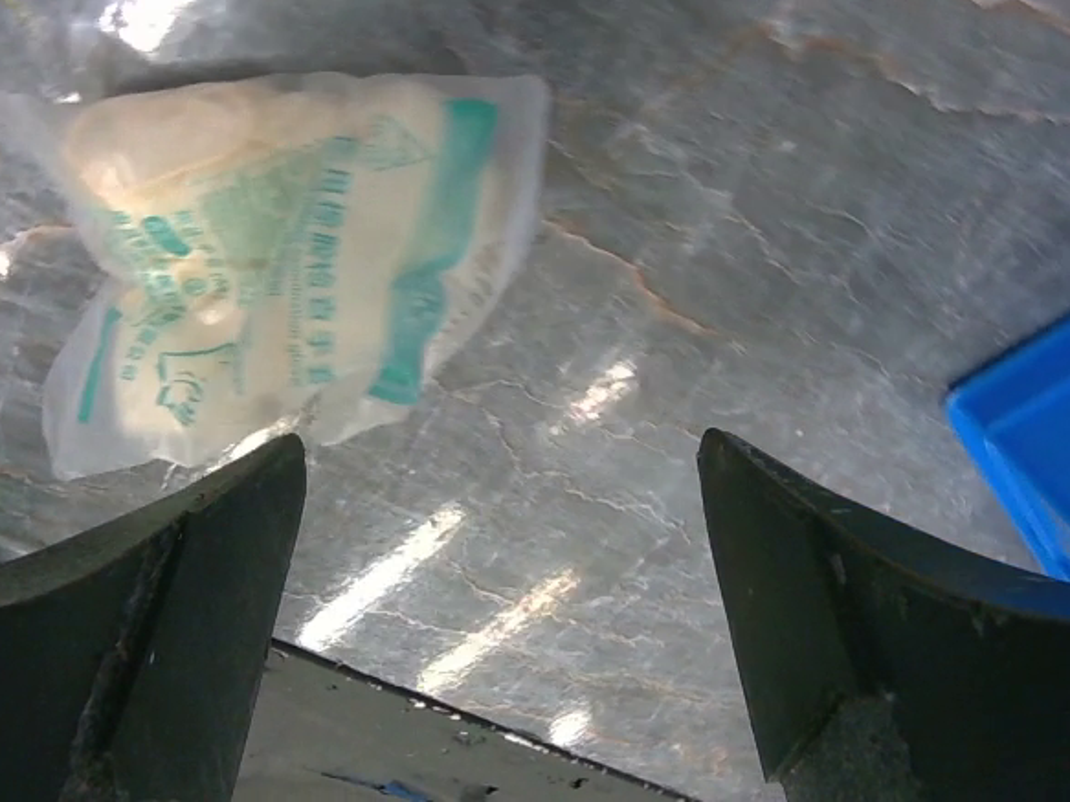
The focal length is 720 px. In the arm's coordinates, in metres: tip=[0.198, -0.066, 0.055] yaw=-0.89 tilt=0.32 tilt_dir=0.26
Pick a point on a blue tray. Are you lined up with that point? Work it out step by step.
Blue tray: pixel (1017, 415)
Spot straight below the gripper: (477, 334)
Gap right in the picture ≈ 0.148 m
Gap up in the picture ≈ -0.025 m
Picture right, in the arm's axes = (cos(yaw), sin(yaw)) = (cos(-0.89), sin(-0.89)) = (0.629, -0.777)
Picture up, in the arm's axes = (-sin(yaw), cos(yaw)) = (0.777, 0.629)
Move = gap right · picture right + gap up · picture up = 0.148 · (0.629, -0.777) + (-0.025) · (0.777, 0.629) = (0.074, -0.131) m
Target = tip + move = (0.198, -0.066) + (0.074, -0.131) = (0.272, -0.197) m
Distance to move = √(0.074² + (-0.131)²) = 0.150 m
Lined up (within 0.02 m)? 0.150 ≥ 0.02, so no
